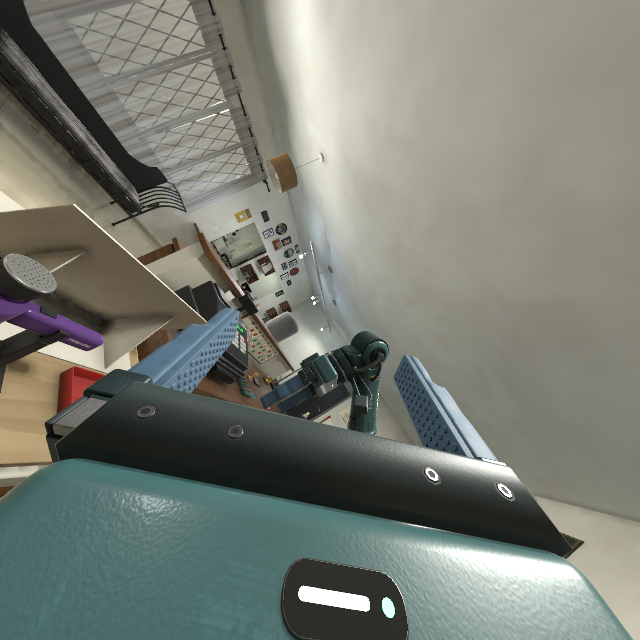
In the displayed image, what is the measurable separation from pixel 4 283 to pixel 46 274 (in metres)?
0.050

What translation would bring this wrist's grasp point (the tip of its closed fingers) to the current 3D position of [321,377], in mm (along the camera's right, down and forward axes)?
(2, 82, 240)

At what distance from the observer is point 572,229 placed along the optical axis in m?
1.037

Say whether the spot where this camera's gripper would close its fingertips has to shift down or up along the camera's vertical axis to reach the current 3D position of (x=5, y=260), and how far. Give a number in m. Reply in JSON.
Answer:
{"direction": "up", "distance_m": 0.092}

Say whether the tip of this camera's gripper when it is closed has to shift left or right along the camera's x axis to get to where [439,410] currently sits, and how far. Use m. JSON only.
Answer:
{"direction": "right", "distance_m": 0.055}

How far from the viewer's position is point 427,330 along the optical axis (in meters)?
2.495

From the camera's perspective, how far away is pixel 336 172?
257.0 cm

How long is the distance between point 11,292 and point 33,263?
52mm

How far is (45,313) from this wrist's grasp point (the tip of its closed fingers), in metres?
0.467

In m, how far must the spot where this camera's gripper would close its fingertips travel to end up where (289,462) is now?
0.102

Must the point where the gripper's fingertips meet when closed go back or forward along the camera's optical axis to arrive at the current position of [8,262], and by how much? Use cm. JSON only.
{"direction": "forward", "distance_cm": 13.3}

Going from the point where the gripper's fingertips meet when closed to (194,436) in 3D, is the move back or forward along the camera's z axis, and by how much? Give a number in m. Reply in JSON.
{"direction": "back", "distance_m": 0.102}

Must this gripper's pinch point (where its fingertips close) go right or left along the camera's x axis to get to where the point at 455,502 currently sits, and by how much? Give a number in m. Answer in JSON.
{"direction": "right", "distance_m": 0.031}

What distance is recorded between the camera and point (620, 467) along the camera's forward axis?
53.82 inches

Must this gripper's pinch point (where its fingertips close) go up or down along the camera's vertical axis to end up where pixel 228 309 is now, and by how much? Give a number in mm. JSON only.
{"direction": "up", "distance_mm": 24}

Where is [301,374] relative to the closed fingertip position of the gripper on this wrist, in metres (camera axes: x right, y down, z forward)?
(-0.031, 0.074, 0.226)

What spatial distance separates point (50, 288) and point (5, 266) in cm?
4.7

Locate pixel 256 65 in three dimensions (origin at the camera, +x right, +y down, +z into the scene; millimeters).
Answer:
(-850, -3408, 3034)

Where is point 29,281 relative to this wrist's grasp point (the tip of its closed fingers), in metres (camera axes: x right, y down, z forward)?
(-0.383, -0.068, 0.146)

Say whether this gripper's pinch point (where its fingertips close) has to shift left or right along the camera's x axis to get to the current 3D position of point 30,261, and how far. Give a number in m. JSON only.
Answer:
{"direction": "left", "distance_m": 0.402}
